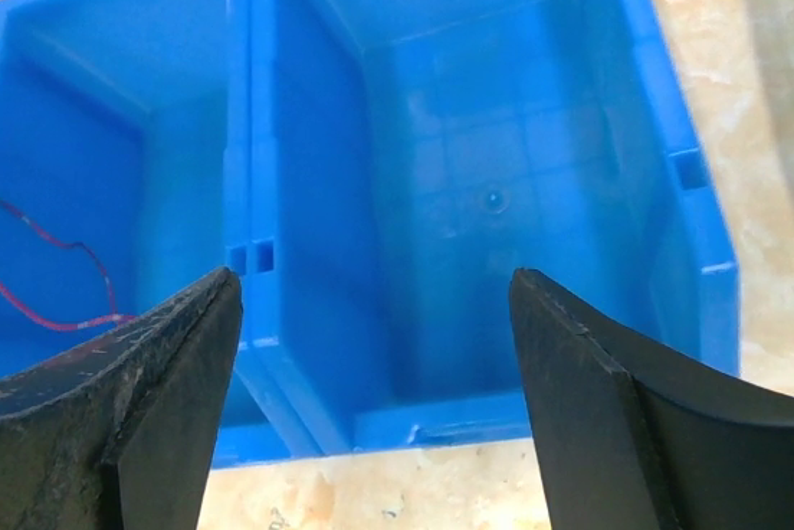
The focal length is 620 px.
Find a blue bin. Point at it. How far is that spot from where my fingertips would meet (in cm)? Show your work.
Where the fingertips would meet: pixel (377, 279), depth ≈ 14.9 cm
Blue bin: pixel (476, 146), depth ≈ 33.0 cm
Forward = object depth - fingertip depth = 33.0 - 14.9 = 18.1 cm
Right of the fingertips ≈ 4.8 cm
Down from the fingertips ≈ -4.5 cm
Straight-line distance = sqrt(forward^2 + right^2 + down^2) = sqrt(18.1^2 + 4.8^2 + (-4.5)^2) = 19.3 cm
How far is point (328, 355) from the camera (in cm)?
23.8
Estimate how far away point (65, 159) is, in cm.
33.5
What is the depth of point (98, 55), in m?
0.354
